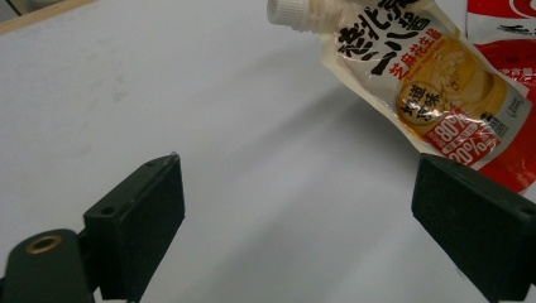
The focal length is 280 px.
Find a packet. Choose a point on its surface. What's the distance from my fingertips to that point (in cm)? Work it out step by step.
Where the fingertips would meet: pixel (291, 169), depth ≈ 11.4 cm
Packet: pixel (398, 53), depth ≈ 16.3 cm
Forward = object depth − fingertip depth = 16.3 − 11.4 = 4.9 cm
Right of the fingertips ≈ 6.8 cm
Down from the fingertips ≈ -6.6 cm
Straight-line distance = √(forward² + right² + down²) = √(4.9² + 6.8² + (-6.6)²) = 10.7 cm
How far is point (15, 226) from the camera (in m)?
0.164
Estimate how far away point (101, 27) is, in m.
0.290
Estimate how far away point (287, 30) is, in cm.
26.4
